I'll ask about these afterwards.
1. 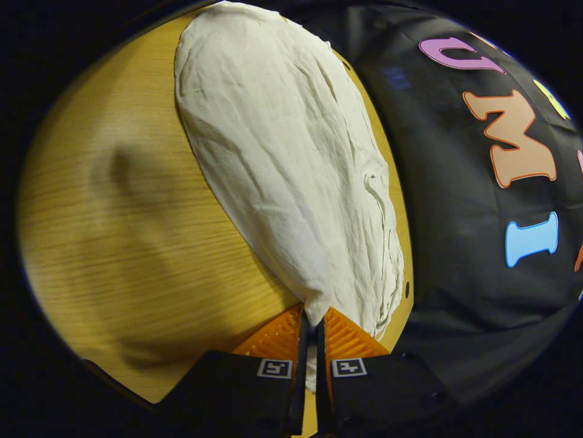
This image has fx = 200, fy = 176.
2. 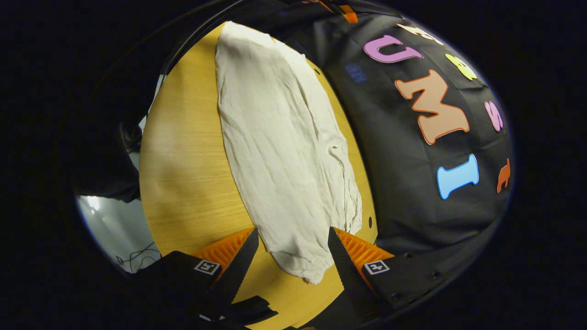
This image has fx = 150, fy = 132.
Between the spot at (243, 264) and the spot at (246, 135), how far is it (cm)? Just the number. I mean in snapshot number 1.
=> 8.4
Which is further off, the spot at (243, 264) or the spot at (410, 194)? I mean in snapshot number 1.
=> spot at (410, 194)
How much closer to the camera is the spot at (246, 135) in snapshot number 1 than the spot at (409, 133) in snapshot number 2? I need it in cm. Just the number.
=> 44.0
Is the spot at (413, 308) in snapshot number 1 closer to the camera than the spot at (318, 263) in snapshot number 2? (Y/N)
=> N.
